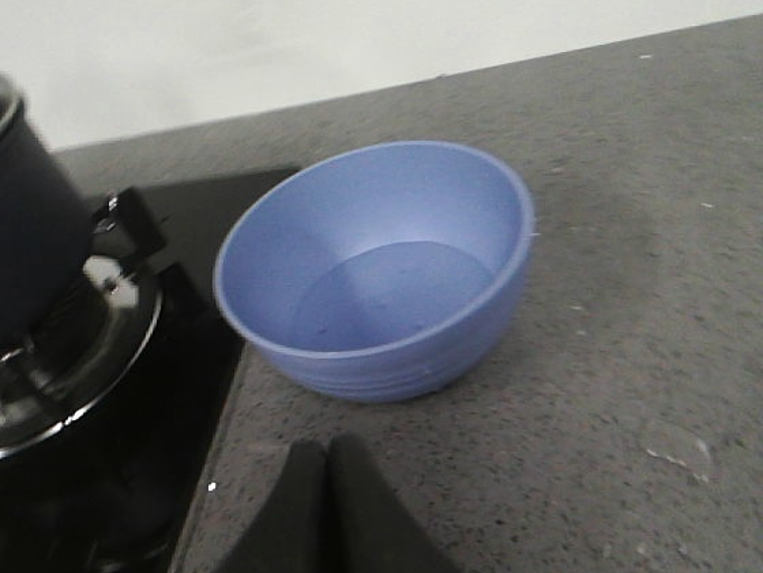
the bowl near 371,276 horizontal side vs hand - right
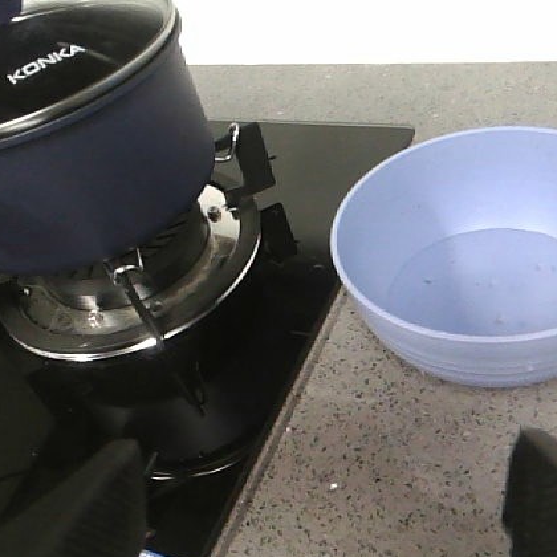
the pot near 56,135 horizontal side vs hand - left
